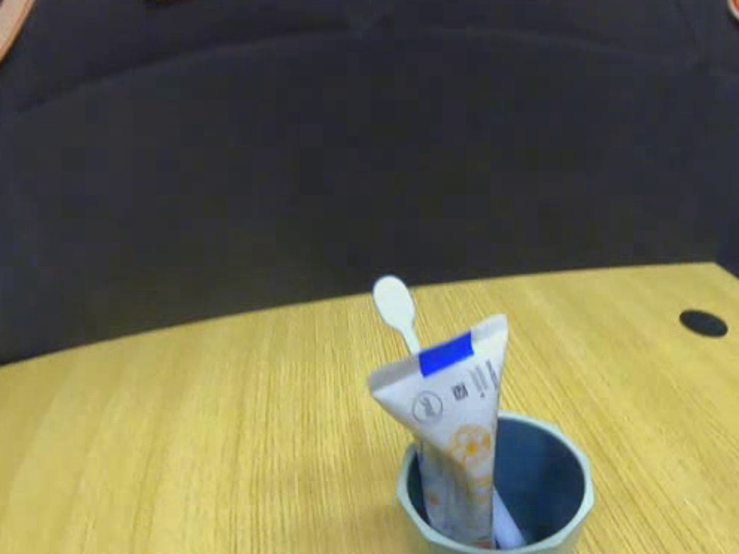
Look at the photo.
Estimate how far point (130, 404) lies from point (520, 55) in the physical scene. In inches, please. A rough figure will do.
19 inches

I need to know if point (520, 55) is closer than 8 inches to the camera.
No

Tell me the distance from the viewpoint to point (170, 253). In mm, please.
416 millimeters

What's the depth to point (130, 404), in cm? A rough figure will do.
41 centimeters

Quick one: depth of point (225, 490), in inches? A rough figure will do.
12 inches

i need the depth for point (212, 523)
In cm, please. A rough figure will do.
27 centimeters

